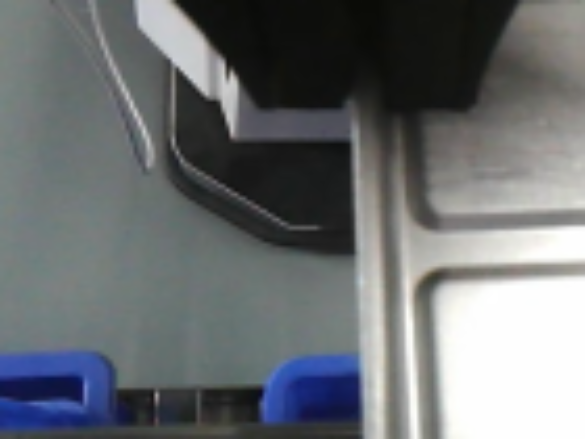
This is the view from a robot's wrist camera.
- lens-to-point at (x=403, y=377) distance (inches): 4.5
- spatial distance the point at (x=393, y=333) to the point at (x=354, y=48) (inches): 1.6
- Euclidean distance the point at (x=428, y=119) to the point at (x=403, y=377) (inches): 1.5
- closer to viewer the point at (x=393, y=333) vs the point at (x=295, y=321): point at (x=393, y=333)
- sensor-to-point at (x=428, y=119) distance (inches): 4.8
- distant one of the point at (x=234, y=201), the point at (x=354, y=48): point at (x=234, y=201)
